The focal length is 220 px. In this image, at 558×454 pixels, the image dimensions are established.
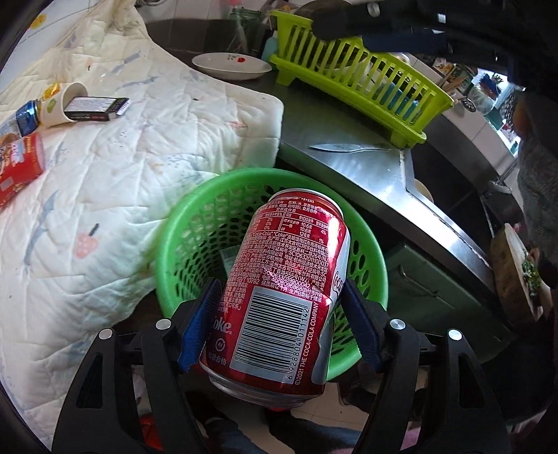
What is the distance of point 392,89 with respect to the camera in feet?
1.082

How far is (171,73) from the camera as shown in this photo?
308 millimetres

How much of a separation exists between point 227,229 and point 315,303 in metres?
0.270

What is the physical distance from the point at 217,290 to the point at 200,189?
17.0 cm

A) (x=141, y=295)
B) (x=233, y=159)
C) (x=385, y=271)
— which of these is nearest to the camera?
(x=141, y=295)

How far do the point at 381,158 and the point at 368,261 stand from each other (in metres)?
0.203

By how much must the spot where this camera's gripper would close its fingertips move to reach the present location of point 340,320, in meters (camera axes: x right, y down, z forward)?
(0.084, 0.097, 0.141)

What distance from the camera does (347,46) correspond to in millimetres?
298

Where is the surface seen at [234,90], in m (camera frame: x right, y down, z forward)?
(-0.079, -0.232, 0.312)

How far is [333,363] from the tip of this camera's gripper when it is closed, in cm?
12.8

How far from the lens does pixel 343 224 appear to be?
4.78 inches

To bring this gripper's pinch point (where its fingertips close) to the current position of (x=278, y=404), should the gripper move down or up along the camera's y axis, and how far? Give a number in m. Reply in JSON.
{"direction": "down", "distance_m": 0.042}

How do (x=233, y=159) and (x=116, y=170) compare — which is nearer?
(x=116, y=170)

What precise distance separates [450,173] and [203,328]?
0.830 meters

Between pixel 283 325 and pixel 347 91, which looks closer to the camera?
pixel 283 325

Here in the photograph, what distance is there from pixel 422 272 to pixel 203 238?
38.8 cm

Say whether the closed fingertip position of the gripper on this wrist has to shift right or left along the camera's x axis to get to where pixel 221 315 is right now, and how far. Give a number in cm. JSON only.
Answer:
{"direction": "left", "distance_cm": 2.6}

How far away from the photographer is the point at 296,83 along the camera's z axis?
0.452 meters

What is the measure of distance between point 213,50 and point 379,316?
760mm

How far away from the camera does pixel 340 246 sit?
0.360 ft

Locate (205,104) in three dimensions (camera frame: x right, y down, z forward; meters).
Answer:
(-0.114, -0.183, 0.274)

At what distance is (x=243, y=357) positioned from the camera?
0.236 ft

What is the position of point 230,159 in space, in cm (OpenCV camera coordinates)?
(-6.8, -9.1, 27.7)

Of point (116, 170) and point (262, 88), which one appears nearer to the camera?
point (116, 170)

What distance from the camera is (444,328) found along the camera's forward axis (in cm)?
41.9

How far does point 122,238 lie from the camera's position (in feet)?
0.528

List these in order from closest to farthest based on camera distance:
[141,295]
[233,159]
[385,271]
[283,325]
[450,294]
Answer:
1. [283,325]
2. [141,295]
3. [385,271]
4. [233,159]
5. [450,294]
